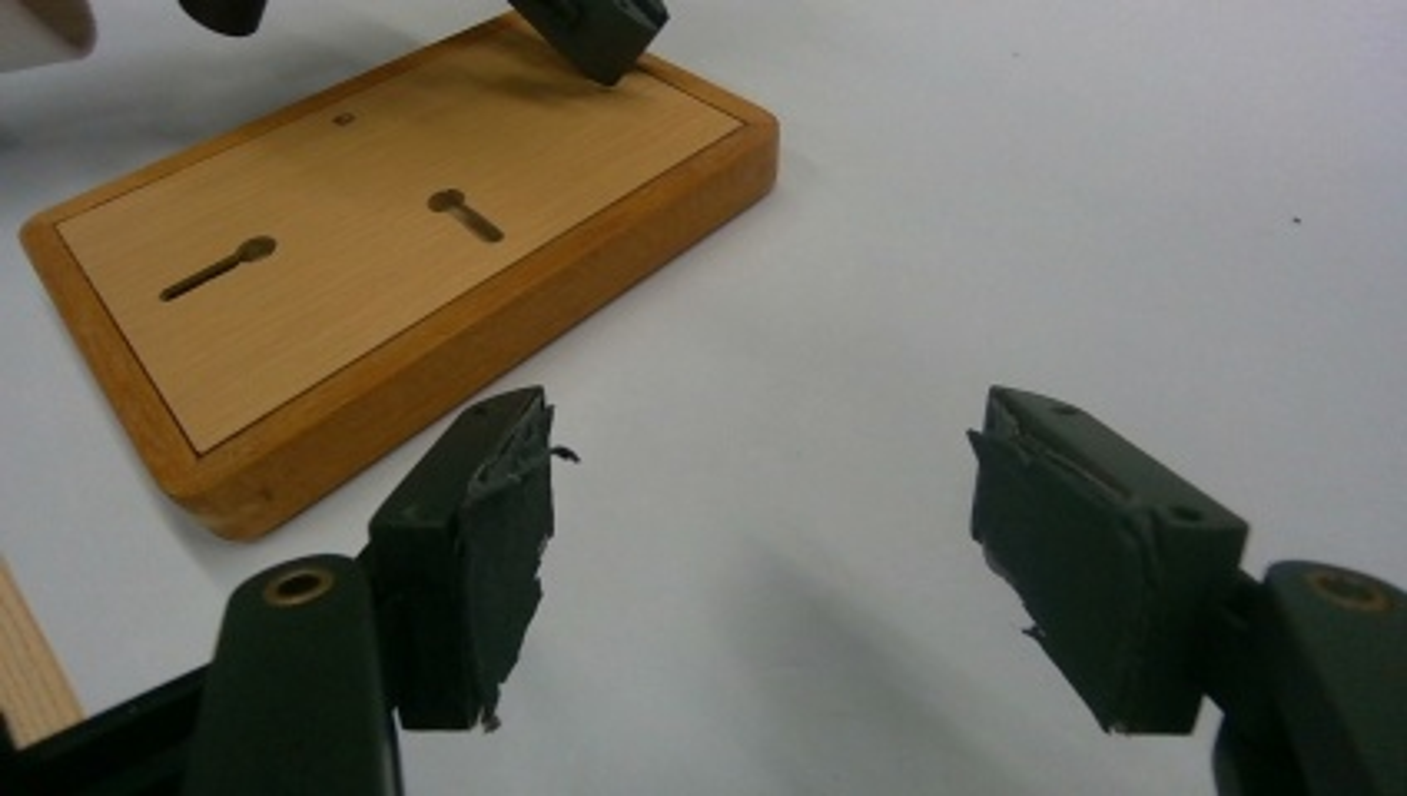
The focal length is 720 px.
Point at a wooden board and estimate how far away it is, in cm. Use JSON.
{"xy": [379, 296], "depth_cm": 16.6}
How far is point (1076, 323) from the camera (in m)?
0.180
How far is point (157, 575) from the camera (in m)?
0.150
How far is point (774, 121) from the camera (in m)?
0.200
